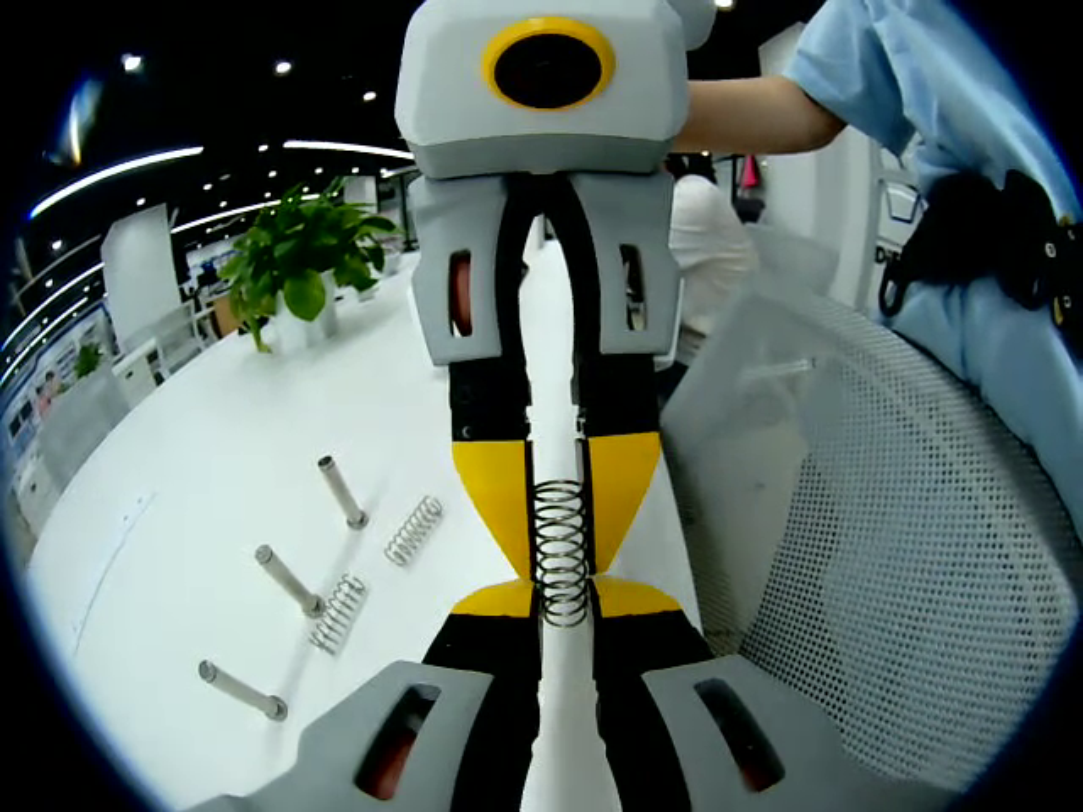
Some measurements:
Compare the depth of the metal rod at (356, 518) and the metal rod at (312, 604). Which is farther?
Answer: The metal rod at (356, 518)
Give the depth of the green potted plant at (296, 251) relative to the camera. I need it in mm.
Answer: 417mm
